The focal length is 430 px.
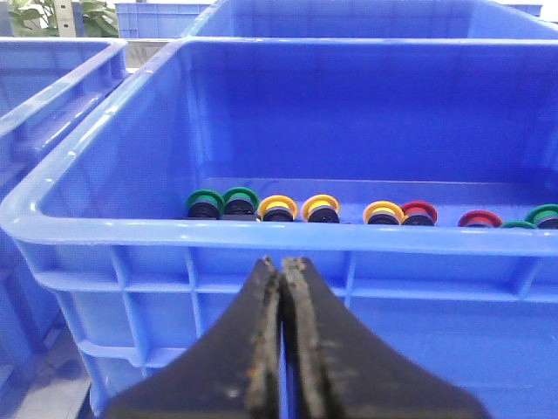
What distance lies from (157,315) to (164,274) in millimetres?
28

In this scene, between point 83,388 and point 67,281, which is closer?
point 67,281

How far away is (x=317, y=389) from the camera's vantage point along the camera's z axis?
0.215 ft

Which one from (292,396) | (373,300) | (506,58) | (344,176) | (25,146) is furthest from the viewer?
(344,176)

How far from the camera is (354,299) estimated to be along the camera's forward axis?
0.19 meters

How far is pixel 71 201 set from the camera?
0.705 feet

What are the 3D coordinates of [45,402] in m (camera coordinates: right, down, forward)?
(-0.144, 0.131, 0.265)

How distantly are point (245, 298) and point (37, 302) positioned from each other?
0.823 feet

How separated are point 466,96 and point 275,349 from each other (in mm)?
435

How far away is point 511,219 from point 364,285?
1.085 feet

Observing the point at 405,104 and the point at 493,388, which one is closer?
the point at 493,388

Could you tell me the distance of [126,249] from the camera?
17.4cm

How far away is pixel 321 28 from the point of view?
2.428 feet

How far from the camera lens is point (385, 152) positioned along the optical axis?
48.9 cm

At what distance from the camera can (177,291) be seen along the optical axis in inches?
7.26

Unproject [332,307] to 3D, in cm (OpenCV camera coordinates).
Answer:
(1.1, 2.4, 8.7)

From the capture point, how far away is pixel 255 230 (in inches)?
6.71

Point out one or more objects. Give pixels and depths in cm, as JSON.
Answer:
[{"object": "blue bin", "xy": [105, 226], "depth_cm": 17.1}]
